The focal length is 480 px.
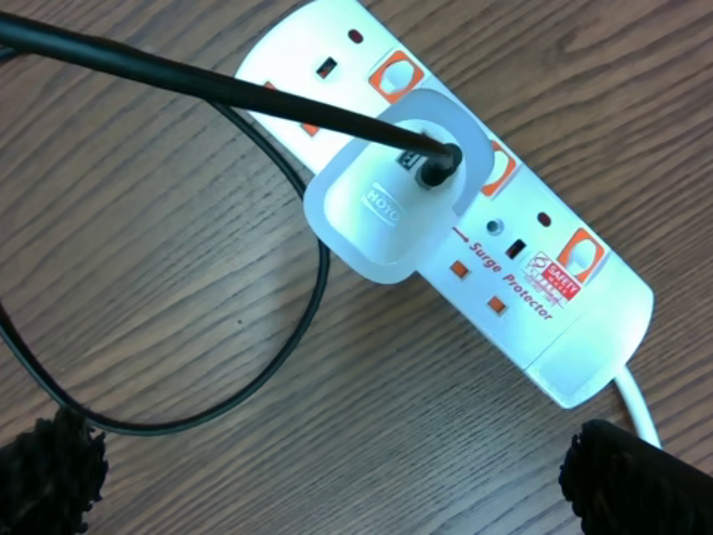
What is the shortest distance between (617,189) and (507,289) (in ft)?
0.253

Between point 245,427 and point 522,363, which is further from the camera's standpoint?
point 245,427

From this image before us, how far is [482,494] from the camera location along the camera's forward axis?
24.4 centimetres

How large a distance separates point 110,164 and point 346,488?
19.6 centimetres

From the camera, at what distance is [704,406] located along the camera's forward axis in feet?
0.784

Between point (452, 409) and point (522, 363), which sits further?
point (452, 409)

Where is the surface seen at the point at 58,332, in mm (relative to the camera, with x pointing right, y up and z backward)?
(-147, -32, -233)

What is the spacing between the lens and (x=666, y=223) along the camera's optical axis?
0.229m

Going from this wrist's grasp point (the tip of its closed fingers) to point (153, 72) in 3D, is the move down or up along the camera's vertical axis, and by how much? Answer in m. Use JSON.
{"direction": "up", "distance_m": 0.065}

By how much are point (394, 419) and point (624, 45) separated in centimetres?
20.5

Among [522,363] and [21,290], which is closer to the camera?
[522,363]

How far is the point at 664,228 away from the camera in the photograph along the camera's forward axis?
0.229 m

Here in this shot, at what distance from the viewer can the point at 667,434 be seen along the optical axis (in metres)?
0.240

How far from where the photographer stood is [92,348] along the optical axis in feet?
0.767

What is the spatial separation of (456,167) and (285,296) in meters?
0.107

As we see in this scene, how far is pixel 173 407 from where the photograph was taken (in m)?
0.237

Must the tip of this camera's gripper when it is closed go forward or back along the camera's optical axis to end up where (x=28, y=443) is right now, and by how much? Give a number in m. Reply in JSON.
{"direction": "back", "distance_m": 0.018}

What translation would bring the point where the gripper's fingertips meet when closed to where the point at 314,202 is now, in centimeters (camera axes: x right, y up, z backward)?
(-1.3, 5.7, -7.8)

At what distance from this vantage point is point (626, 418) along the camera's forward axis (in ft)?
0.790

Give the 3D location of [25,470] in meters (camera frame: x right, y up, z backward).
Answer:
(-0.051, -0.032, -0.073)

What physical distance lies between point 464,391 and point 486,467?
4.1 cm

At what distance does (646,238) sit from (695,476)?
187 mm

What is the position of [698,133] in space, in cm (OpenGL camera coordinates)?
(15.8, 6.2, -22.4)

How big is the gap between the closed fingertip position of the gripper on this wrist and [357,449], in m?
0.156

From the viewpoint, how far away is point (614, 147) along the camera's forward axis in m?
0.225
